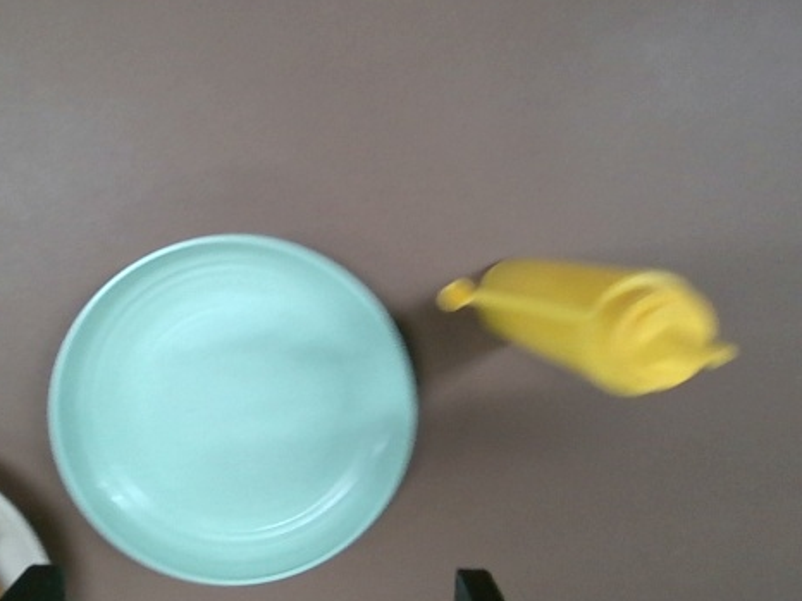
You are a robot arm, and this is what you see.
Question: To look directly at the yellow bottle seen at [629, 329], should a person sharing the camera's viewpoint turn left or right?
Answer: right

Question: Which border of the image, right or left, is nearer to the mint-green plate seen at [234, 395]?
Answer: left

